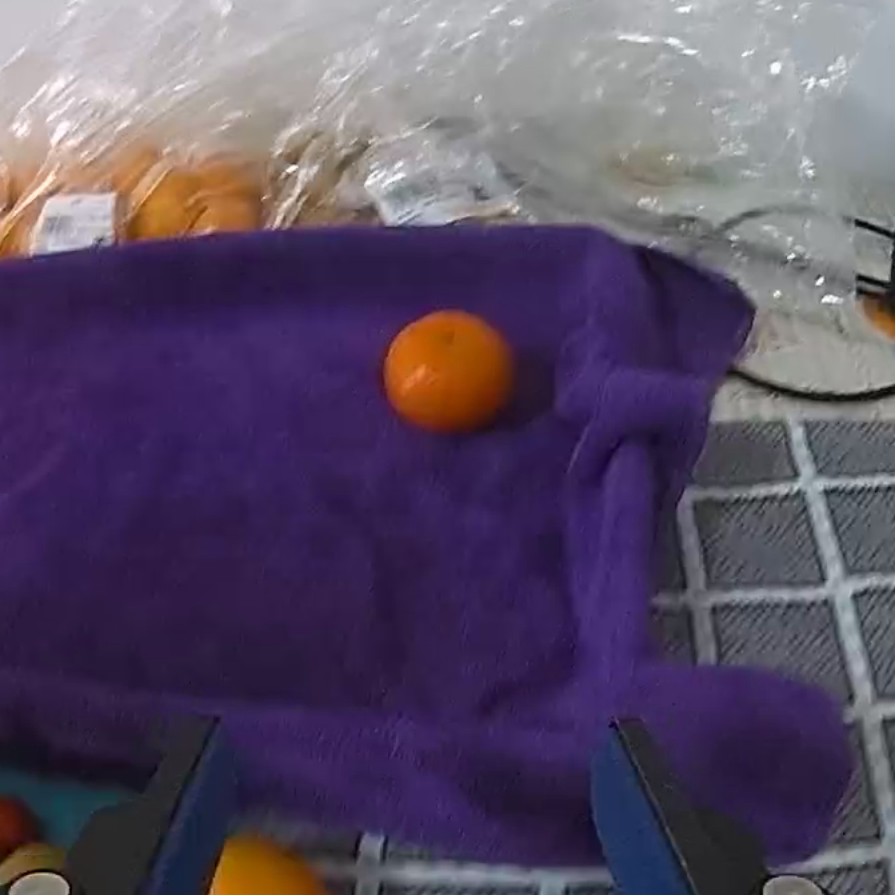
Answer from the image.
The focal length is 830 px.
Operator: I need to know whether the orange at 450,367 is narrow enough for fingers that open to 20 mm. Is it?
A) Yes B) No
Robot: B
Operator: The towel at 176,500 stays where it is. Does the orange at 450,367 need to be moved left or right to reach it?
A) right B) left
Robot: B
